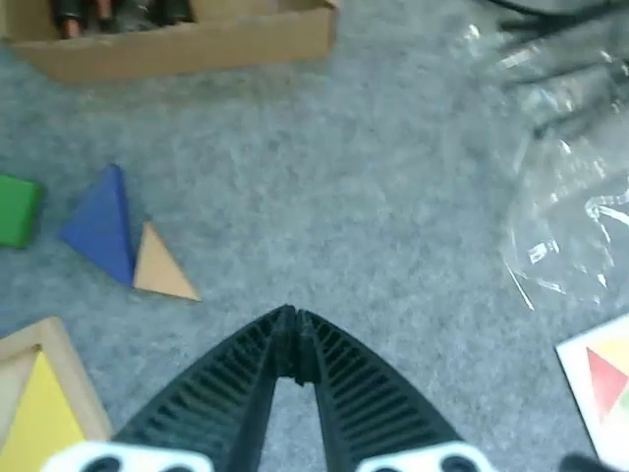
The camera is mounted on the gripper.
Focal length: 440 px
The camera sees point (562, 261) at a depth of 26.0 centimeters.
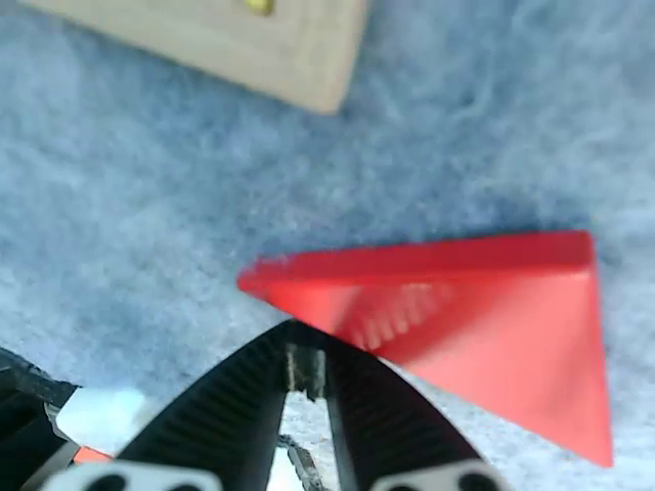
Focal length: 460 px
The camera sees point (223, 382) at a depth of 9.6 centimeters.
